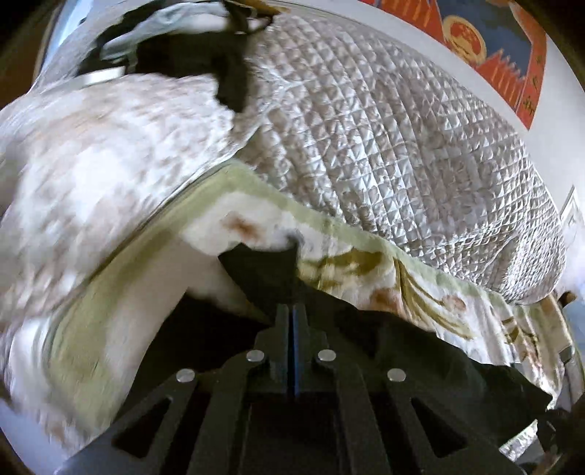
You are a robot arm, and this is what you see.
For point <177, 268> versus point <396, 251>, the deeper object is point <396, 251>.
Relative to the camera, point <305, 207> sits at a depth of 45.3 centimetres.
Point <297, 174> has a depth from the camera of 45.7 centimetres.
